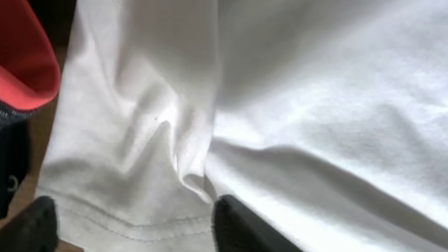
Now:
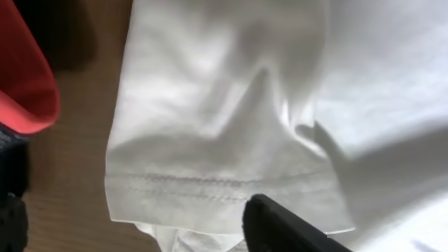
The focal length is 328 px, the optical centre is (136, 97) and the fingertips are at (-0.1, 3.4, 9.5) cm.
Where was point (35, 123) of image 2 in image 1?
[34, 99]
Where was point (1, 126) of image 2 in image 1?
out of view
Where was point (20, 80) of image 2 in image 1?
[18, 53]
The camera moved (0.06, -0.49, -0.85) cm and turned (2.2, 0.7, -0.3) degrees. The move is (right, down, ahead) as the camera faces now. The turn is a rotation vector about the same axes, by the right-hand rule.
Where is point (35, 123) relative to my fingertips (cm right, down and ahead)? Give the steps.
In image 1: (34, 99)
Lens distortion: small
Corrected for the turn = (34, 99) rotated by (-2.2, -0.7, 0.3) degrees = (29, 111)
Shift in y = 111 - 123 = -12 px
Pixels from centre = 111 - 97 = 14 px
Depth = (focal length * move down - pixels from centre * move ahead) / shift = (328 * (-0.49) - 14 * (-0.85)) / (-12) = (-160.72 - (-11.9)) / (-12) = -148.82 / (-12) = 12.4 cm
Right of the camera = (x - centre x) * depth / focal length = (35 - 136) * 12.4 / 328 = -3.8 cm
Down from the camera = (y - centre y) * depth / focal length = (123 - 97) * 12.4 / 328 = 1.0 cm
Offset = (right, down, depth) - fingertips = (-3.8, 1.0, 12.4) - (-0.1, 3.4, 9.5) = (-3.7, -2.4, 2.9) cm
Would the fingertips close on that exact spot? no
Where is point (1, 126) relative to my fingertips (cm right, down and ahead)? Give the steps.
In image 1: out of view, so can't triangulate
Depth: about 11.2 cm
Right of the camera = (x - centre x) * depth / focal length = (1 - 136) * 11.2 / 328 = -4.6 cm
Down from the camera = (y - centre y) * depth / focal length = (126 - 97) * 11.2 / 328 = 1.0 cm
Offset = (right, down, depth) - fingertips = (-4.6, 1.0, 11.2) - (-0.1, 3.4, 9.5) = (-4.5, -2.4, 1.7) cm
Would the fingertips close on that exact spot? no
